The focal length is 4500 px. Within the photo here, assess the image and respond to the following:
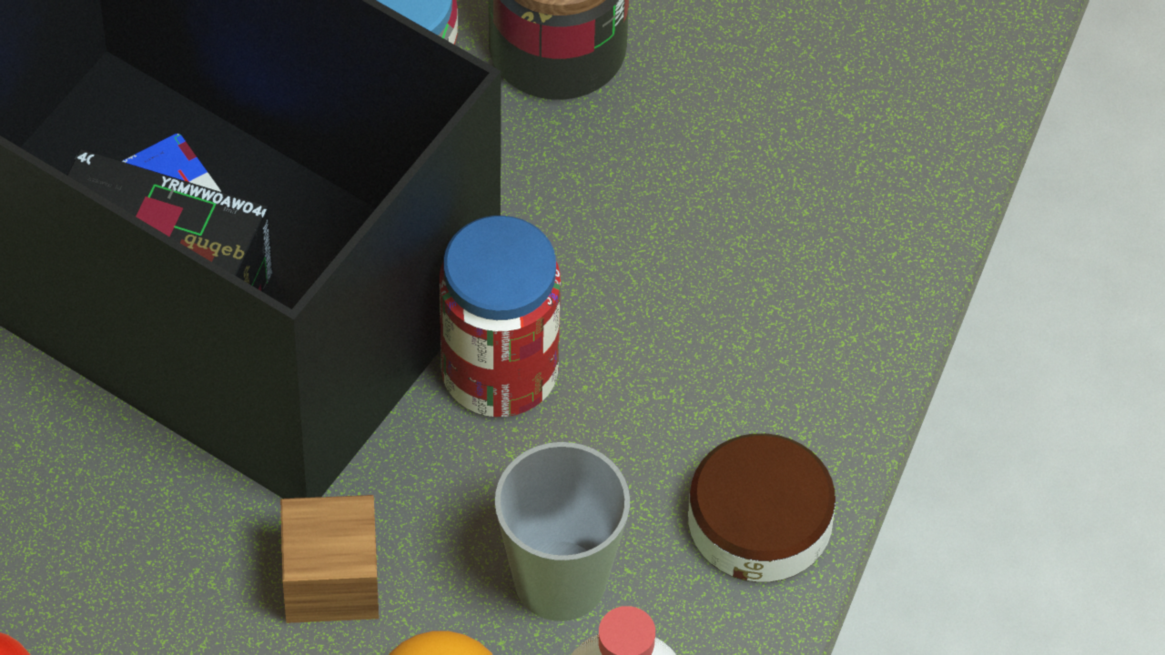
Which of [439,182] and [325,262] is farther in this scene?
[325,262]

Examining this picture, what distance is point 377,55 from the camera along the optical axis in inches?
102.72

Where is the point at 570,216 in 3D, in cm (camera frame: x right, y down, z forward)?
(-0.8, -6.8, 275.8)

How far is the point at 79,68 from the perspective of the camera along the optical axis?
2.790 metres

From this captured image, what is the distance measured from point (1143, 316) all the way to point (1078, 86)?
218 mm

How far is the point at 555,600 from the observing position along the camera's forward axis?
2584 mm

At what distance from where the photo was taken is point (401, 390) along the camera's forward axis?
2.682 meters

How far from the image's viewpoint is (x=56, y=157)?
277.0 centimetres

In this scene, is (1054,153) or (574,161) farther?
(1054,153)

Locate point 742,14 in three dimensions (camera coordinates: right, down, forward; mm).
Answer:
(101, -198, 2839)

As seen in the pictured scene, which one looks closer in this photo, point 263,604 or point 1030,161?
point 263,604

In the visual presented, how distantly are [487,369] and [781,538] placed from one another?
0.650 feet

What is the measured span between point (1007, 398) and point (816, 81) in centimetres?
69.7

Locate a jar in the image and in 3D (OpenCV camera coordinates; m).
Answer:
(500, 316), at (-0.047, -0.007, 2.584)

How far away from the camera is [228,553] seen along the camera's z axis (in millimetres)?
2633

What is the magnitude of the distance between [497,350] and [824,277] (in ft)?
0.782

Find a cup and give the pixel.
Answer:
[562, 527]

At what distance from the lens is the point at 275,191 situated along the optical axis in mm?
2760

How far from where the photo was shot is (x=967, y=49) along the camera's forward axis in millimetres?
2828
